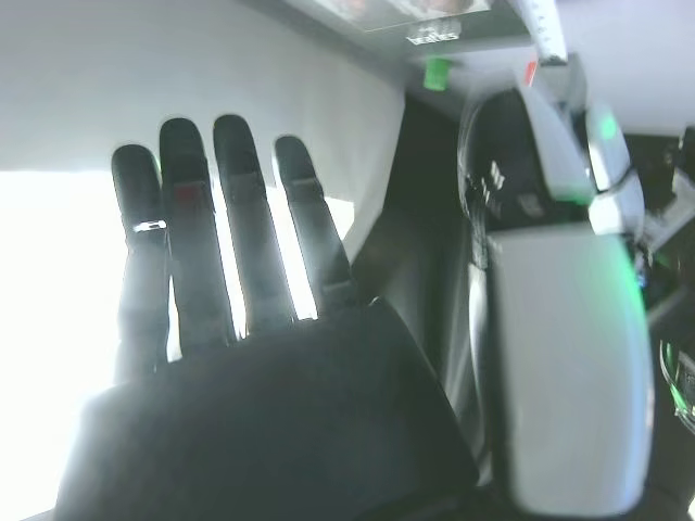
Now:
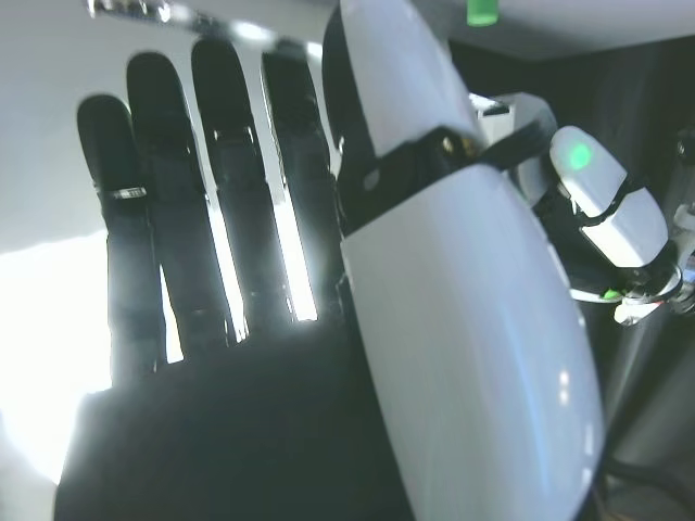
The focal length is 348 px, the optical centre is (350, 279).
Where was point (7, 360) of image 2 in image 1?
out of view
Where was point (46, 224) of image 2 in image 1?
[65, 153]
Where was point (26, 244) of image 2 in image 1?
[42, 167]
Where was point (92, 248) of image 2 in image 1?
[101, 184]
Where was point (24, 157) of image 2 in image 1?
[62, 90]
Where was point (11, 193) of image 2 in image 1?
[42, 118]
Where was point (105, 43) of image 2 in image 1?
[156, 15]
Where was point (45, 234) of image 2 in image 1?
[62, 162]
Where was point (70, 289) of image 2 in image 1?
[71, 216]
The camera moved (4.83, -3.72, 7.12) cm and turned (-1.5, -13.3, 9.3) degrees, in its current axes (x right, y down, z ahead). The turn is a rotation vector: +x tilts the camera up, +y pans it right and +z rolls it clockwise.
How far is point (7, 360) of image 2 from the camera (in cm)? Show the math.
In image 1: out of view, so can't triangulate
Estimated depth ≈ 25.7 cm
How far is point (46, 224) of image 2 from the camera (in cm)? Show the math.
In image 1: (65, 153)
Lens distortion: too large to triangulate
Estimated depth ≈ 25.1 cm
